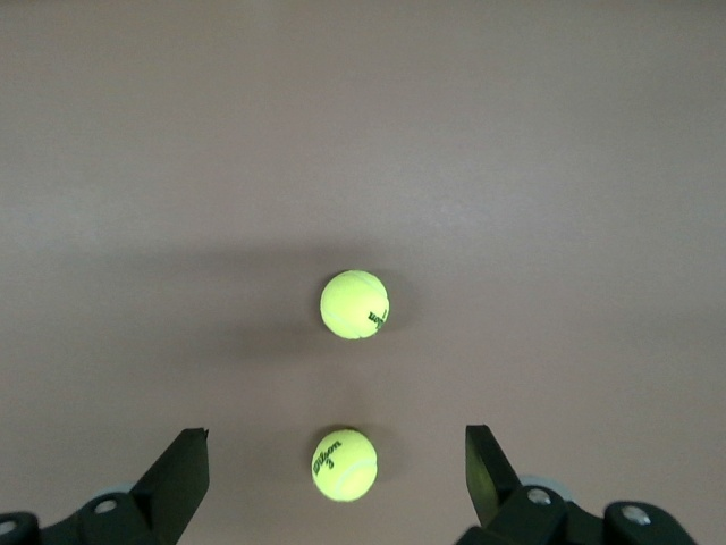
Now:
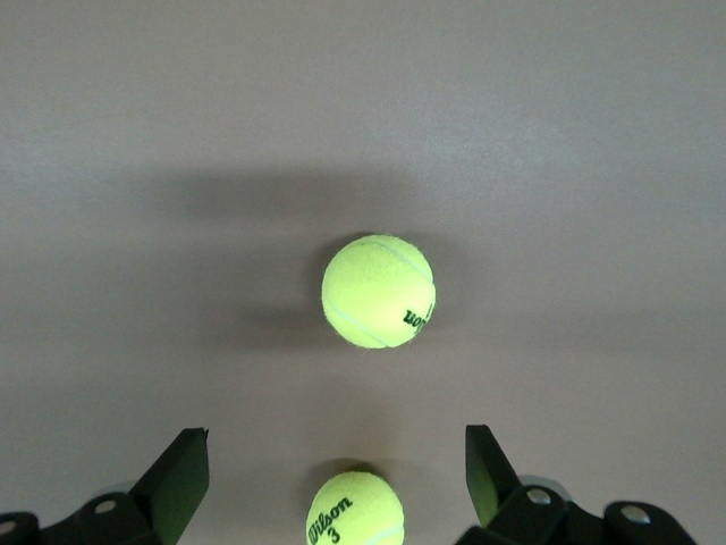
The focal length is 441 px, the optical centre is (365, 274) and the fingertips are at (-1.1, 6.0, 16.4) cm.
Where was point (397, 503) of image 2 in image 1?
[372, 448]
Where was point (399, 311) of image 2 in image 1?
[365, 312]
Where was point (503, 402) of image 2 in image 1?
[456, 380]
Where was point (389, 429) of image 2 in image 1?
[365, 401]
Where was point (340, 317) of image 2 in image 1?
[331, 317]
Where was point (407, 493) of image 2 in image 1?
[380, 447]
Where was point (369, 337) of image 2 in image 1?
[349, 331]
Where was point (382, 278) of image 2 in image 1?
[354, 293]
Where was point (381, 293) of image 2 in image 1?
[354, 302]
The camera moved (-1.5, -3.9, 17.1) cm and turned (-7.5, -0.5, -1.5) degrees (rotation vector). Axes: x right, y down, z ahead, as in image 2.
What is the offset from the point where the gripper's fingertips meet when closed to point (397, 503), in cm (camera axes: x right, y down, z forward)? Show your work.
Match in image 1: (372, 448)
Lens distortion: small
Corrected for the turn = (372, 448) rotated by (7.5, 0.5, 1.5) degrees = (372, 384)
Parallax in y = 384 − 503 = -119 px
Pixels from centre = 384 − 274 = 110 px
Depth = (focal length × move down − pixels from centre × move ahead) ÷ parallax = (441 × (-3.9) − 110 × 17.1) ÷ (-119) = (-1719.9 − 1881) ÷ (-119) = -3600.9 ÷ (-119) = 30.3 cm
Right of the camera ≈ 2.2 cm
Down from the camera ≈ 15.9 cm
Offset = (right, down, depth) − fingertips = (2.2, 15.9, 30.3) − (-1.1, 6.0, 16.4) = (3.3, 9.9, 13.9) cm
Is that point where the fingertips would close? no
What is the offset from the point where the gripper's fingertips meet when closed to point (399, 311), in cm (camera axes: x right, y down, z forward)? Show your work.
Match in image 1: (365, 312)
Lens distortion: small
Corrected for the turn = (365, 312) rotated by (7.5, 0.5, 1.5) degrees = (369, 254)
Parallax in y = 254 − 311 = -57 px
Pixels from centre = 254 − 274 = -20 px
Depth = (focal length × move down − pixels from centre × move ahead) ÷ parallax = (441 × (-3.9) − (-20) × 17.1) ÷ (-57) = (-1719.9 − (-342)) ÷ (-57) = -1377.9 ÷ (-57) = 24.2 cm
Right of the camera = (x − centre x) × depth ÷ focal length = (399 − 365) × 24.2 ÷ 441 = 1.9 cm
Down from the camera = (y − centre y) × depth ÷ focal length = (311 − 274) × 24.2 ÷ 441 = 2.0 cm
Offset = (right, down, depth) − fingertips = (1.9, 2.0, 24.2) − (-1.1, 6.0, 16.4) = (3.0, -4.0, 7.8) cm
Is that point where the fingertips would close? no
